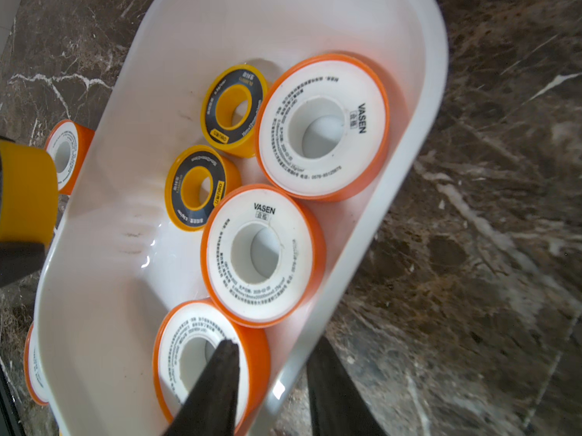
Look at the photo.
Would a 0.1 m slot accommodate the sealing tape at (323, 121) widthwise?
Yes

